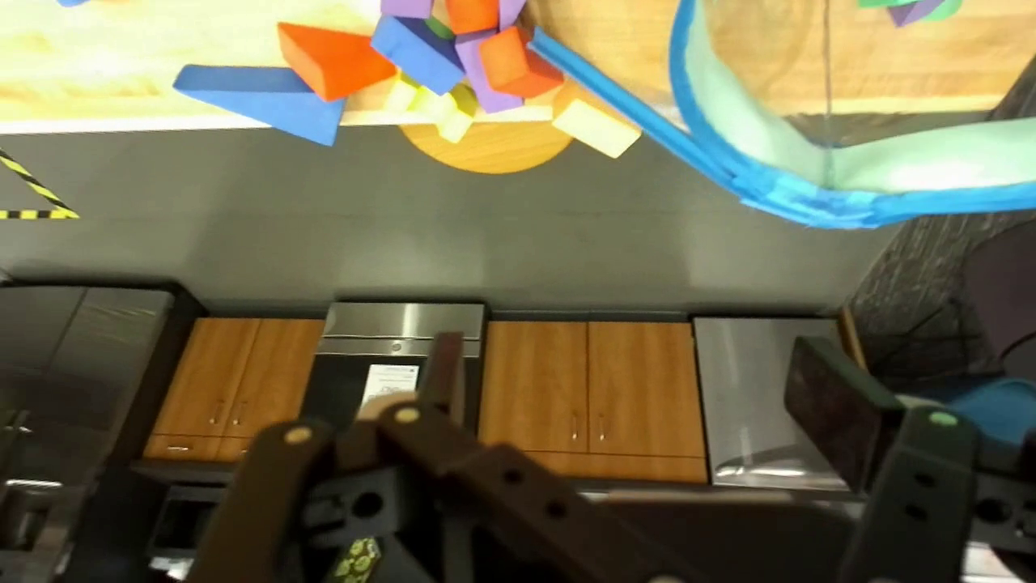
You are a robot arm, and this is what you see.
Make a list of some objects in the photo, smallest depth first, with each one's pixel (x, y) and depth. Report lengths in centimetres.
- orange block: [511, 68]; 45.4 cm
- purple block: [467, 45]; 47.4 cm
- blue block: [432, 61]; 49.0 cm
- orange block: [334, 65]; 50.2 cm
- yellow block: [402, 94]; 52.2 cm
- yellow block: [577, 112]; 52.2 cm
- blue block: [278, 98]; 53.8 cm
- yellow block: [452, 113]; 53.9 cm
- round wooden board: [488, 148]; 104.2 cm
- wooden cabinet: [609, 400]; 230.1 cm
- stainless steel dishwasher: [361, 342]; 254.2 cm
- wooden cabinet: [234, 379]; 254.3 cm

